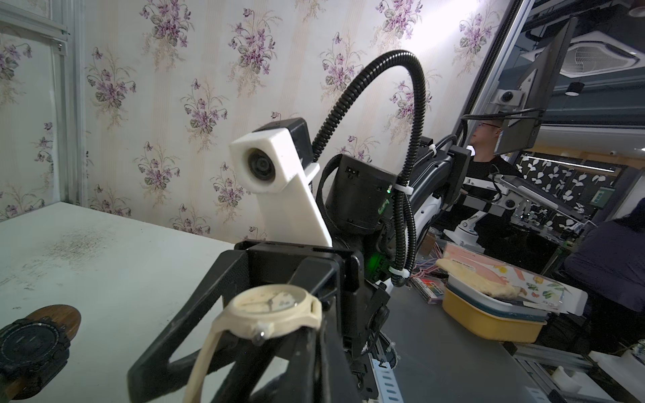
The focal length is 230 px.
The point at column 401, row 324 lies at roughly 560 millimetres from the camera.
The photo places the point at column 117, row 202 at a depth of 680 millimetres.
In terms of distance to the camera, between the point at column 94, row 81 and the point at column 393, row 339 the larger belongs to the point at column 94, row 81.
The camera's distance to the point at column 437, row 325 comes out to 596 millimetres.
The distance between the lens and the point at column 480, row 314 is 559 millimetres.
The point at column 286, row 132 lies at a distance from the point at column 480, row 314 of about 674 millimetres.
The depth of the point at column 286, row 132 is 127 millimetres.
